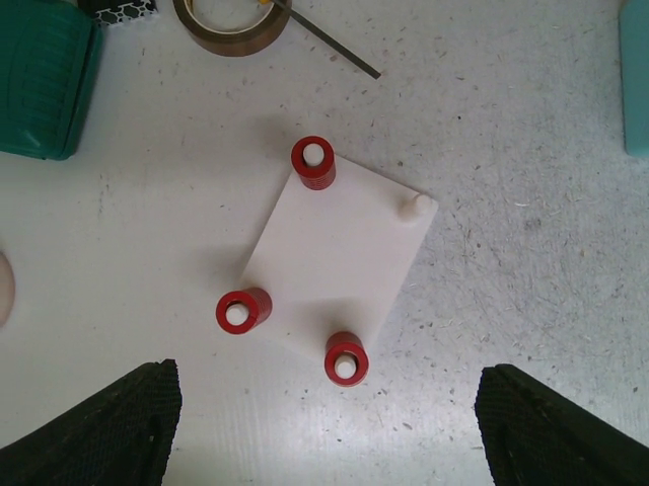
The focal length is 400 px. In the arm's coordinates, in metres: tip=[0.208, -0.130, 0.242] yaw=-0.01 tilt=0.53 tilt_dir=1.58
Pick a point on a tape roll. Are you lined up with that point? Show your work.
Tape roll: at (246, 41)
Spot straight below the gripper: (340, 312)
Gap right in the picture ≈ -0.075 m
Gap up in the picture ≈ 0.225 m
Picture right, in the arm's axes = (cos(yaw), sin(yaw)) = (cos(-0.01), sin(-0.01)) = (1.000, -0.010)
Picture up, in the arm's axes = (-sin(yaw), cos(yaw)) = (0.010, 1.000)
Move = gap right · picture right + gap up · picture up = -0.075 · (1.000, -0.010) + 0.225 · (0.010, 1.000) = (-0.073, 0.226) m
Goal = tip + move = (0.208, -0.130) + (-0.073, 0.226) = (0.135, 0.096) m
Distance to move = √((-0.073)² + 0.226²) = 0.237 m
Lined up (within 0.02 m)? 0.237 ≥ 0.02, so no
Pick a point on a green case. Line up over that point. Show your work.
Green case: at (51, 45)
Spot straight below the gripper: (340, 312)
Gap right in the picture ≈ -0.222 m
Gap up in the picture ≈ 0.210 m
Picture right, in the arm's axes = (cos(yaw), sin(yaw)) = (cos(-0.01), sin(-0.01)) = (1.000, -0.010)
Picture up, in the arm's axes = (-sin(yaw), cos(yaw)) = (0.010, 1.000)
Move = gap right · picture right + gap up · picture up = -0.222 · (1.000, -0.010) + 0.210 · (0.010, 1.000) = (-0.220, 0.212) m
Goal = tip + move = (0.208, -0.130) + (-0.220, 0.212) = (-0.012, 0.082) m
Distance to move = √((-0.220)² + 0.212²) = 0.306 m
Lined up to begin with (within 0.02 m)? 0.306 ≥ 0.02, so no
